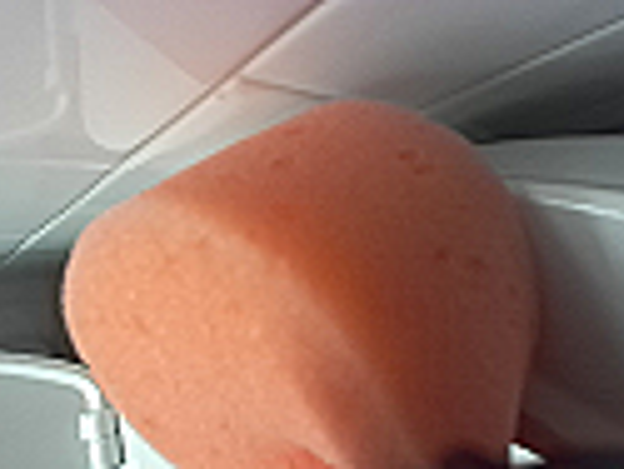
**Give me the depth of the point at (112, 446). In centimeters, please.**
About 33.4 cm.

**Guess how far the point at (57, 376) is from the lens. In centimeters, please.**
About 34.4 cm.

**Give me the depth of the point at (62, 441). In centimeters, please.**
About 33.6 cm.

